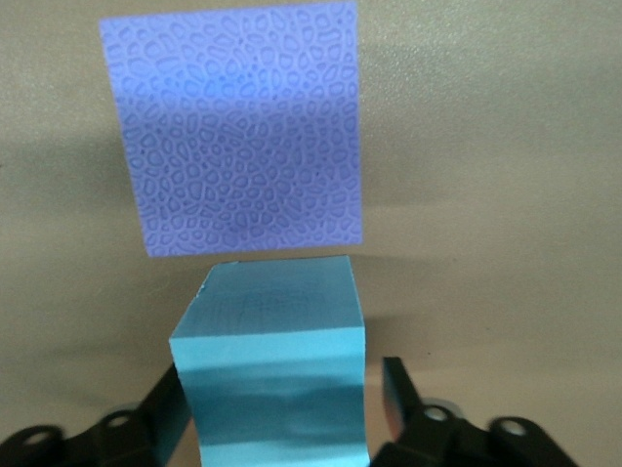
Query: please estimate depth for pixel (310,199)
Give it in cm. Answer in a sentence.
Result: Pixel (310,199) sits about 16.2 cm away.
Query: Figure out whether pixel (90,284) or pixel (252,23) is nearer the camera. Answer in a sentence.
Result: Pixel (252,23) is closer to the camera.
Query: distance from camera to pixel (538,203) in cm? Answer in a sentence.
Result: The depth is 16.1 cm.
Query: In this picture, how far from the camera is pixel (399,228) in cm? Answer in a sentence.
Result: I'd say 16.5 cm.
